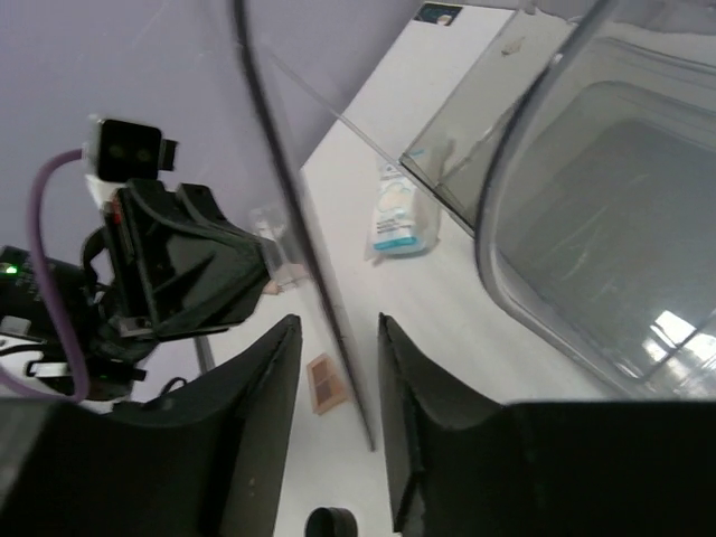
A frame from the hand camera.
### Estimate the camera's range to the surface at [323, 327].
59.3 centimeters

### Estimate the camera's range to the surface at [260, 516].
8.6 centimeters

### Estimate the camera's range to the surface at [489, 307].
43.5 centimeters

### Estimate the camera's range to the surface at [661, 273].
33.2 centimeters

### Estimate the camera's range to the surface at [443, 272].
49.2 centimeters

